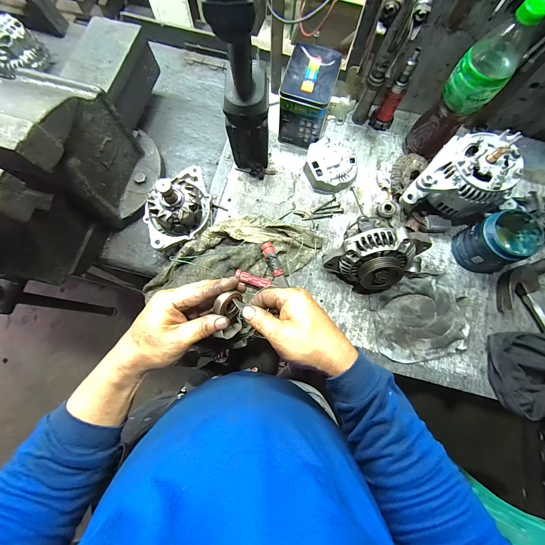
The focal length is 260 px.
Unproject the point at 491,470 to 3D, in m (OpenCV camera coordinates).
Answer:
(1.046, 0.944, 1.252)

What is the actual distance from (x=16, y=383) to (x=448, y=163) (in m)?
1.904

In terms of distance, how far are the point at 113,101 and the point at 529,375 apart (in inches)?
35.65

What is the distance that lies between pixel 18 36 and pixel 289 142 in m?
0.658

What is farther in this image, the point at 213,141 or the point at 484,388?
the point at 213,141

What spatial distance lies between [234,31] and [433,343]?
56.5cm

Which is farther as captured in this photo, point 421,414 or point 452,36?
point 421,414

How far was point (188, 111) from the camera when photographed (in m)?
0.648

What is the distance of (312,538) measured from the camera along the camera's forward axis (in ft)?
0.606

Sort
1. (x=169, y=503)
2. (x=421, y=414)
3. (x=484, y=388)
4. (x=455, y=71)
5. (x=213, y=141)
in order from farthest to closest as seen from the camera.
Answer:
(x=421, y=414) → (x=213, y=141) → (x=484, y=388) → (x=455, y=71) → (x=169, y=503)

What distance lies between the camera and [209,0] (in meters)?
0.270

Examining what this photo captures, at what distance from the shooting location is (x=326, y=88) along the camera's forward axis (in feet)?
1.578

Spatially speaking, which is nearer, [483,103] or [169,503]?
[169,503]

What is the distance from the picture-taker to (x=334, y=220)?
1.817ft

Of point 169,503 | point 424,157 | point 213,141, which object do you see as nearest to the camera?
point 169,503

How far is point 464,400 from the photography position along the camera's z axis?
4.375 feet

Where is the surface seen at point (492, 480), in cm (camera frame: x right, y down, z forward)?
(103.7, 98.0, 123.7)

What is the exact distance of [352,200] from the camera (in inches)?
22.16

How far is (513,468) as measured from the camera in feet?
4.016

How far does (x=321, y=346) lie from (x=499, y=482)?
1657mm

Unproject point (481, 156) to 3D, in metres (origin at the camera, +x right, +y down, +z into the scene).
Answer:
(0.345, -0.192, 0.433)

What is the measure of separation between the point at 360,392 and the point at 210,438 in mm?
156

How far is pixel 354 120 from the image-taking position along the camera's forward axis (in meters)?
0.605
